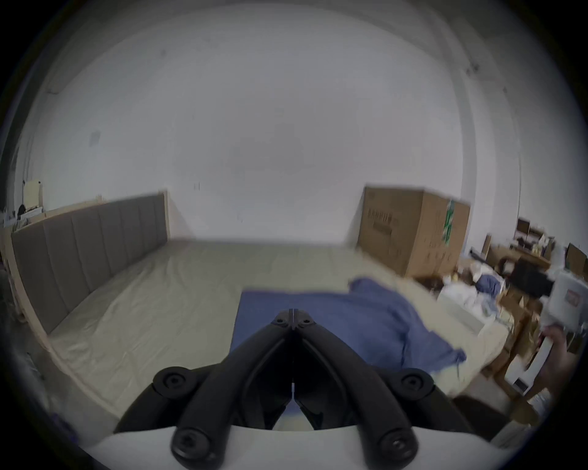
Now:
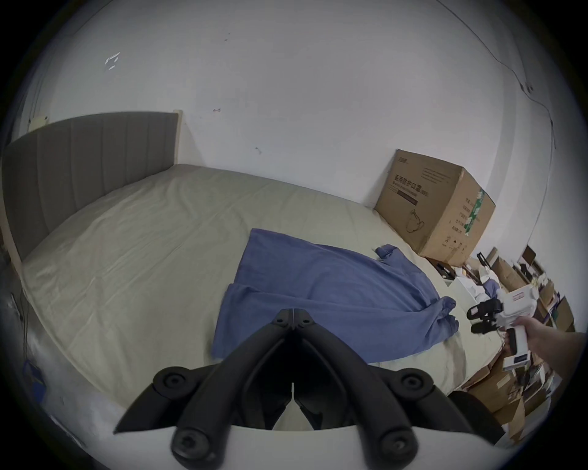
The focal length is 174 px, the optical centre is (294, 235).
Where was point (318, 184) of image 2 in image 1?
[300, 236]
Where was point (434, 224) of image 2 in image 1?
[409, 247]
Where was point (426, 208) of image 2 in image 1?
[400, 234]
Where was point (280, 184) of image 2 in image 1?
[265, 245]
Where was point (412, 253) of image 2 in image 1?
[396, 278]
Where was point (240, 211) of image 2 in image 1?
[232, 283]
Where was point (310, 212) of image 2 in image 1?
[293, 269]
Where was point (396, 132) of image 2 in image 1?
[359, 168]
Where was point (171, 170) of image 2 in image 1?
[166, 247]
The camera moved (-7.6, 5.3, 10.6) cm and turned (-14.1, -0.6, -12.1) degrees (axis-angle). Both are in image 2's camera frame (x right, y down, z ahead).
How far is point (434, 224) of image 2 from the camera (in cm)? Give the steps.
Match in image 1: (409, 247)
Lens distortion: too large to triangulate
Depth ≈ 66.4 cm
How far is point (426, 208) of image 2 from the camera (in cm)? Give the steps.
Match in image 1: (400, 234)
Lens distortion: too large to triangulate
Depth ≈ 72.9 cm
